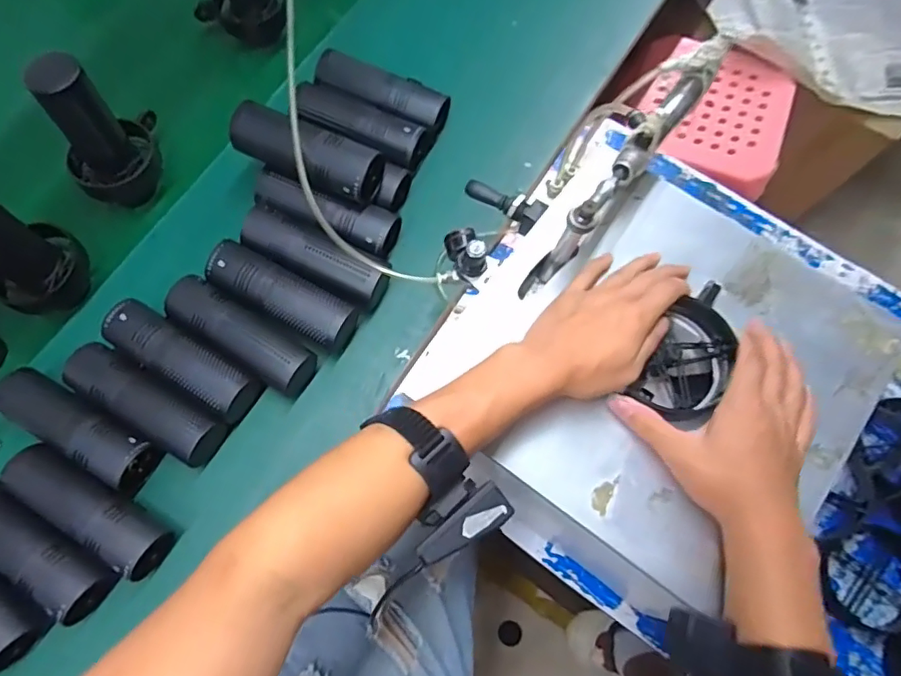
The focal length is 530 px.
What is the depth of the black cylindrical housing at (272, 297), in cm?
57.0
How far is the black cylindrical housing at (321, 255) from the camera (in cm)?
57.8
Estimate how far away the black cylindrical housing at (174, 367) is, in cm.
54.8
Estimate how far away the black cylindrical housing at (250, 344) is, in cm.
55.7
